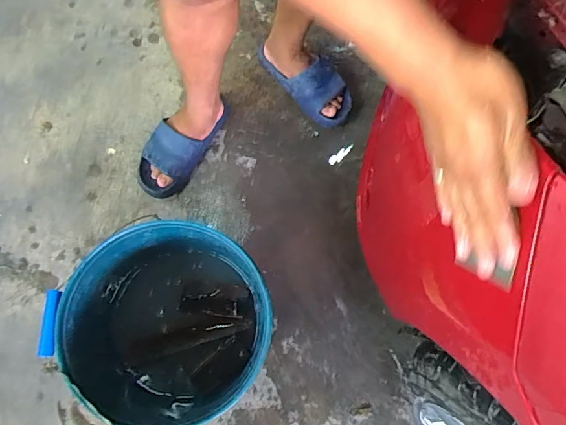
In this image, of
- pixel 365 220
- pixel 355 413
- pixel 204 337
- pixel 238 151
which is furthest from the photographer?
pixel 238 151

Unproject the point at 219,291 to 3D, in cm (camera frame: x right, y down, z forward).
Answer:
(-12.3, 15.2, 84.8)

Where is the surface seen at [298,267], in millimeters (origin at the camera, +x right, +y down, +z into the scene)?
(37, 128, 1013)

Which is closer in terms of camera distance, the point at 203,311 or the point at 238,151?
the point at 203,311

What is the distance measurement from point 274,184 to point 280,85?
9.91 inches

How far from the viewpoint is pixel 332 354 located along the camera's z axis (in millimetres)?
967

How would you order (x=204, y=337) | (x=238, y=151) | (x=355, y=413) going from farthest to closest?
(x=238, y=151)
(x=355, y=413)
(x=204, y=337)

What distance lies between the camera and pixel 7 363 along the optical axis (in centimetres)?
96.5

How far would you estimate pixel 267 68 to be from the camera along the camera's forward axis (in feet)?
3.564

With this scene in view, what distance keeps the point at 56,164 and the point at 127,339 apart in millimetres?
503

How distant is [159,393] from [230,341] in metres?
0.159

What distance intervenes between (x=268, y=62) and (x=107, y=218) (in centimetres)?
54.2

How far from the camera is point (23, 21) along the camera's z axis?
1.145 meters

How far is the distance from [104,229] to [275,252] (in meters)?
0.404

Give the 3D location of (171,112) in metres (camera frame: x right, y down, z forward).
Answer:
(-0.273, -0.246, 1.077)

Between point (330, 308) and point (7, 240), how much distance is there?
0.773 m

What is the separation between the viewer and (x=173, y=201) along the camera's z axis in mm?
1029

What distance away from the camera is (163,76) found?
1097mm

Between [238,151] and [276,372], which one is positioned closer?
[276,372]

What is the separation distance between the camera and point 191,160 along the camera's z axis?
1.009 meters

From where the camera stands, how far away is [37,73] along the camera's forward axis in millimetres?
1118

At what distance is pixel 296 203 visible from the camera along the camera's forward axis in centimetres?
104.8

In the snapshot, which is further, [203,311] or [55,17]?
[55,17]
